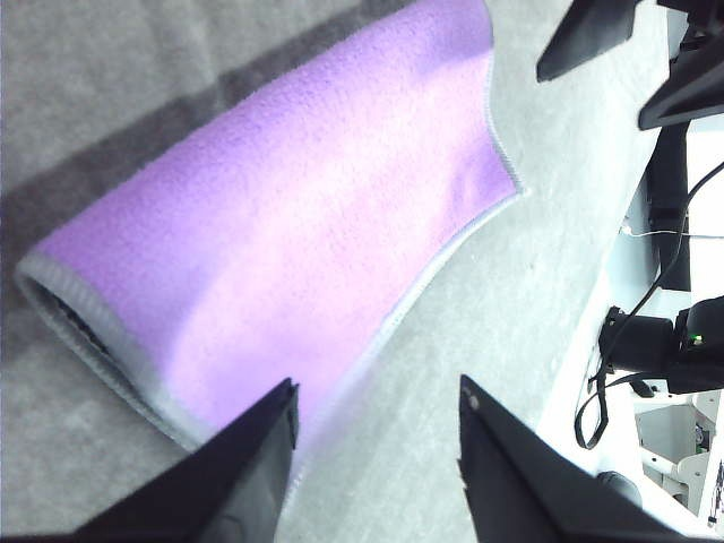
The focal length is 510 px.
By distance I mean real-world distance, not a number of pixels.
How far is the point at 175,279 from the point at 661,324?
52.4 cm

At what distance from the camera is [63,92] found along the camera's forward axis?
5.33 inches

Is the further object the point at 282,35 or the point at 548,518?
the point at 282,35

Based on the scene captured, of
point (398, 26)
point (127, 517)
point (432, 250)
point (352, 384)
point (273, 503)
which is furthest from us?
point (432, 250)

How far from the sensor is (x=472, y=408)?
0.108m

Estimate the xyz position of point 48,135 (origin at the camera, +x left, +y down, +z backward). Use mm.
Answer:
(85, -35, -133)

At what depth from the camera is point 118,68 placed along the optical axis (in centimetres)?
14.6

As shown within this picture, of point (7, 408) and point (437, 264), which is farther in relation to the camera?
point (437, 264)

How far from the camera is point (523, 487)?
0.081 m

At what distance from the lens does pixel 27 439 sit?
134mm

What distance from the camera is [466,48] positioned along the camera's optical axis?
0.831 ft

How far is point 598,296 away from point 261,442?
0.493 metres

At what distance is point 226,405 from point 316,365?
43mm

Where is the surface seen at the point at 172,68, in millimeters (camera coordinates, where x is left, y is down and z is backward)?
(62, -62, -158)

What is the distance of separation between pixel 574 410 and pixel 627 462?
24.9 cm

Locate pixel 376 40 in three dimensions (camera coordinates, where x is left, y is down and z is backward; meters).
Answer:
(0.000, -0.091, -0.203)

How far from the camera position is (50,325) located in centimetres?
13.5

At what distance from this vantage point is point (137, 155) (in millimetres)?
151

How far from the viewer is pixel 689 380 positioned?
1.649 ft

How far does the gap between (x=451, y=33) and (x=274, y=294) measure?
0.493 ft

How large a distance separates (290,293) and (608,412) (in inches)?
19.63

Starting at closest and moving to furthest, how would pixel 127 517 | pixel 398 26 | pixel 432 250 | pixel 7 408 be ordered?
pixel 127 517 < pixel 7 408 < pixel 398 26 < pixel 432 250

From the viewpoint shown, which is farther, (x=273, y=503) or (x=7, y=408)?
(x=7, y=408)
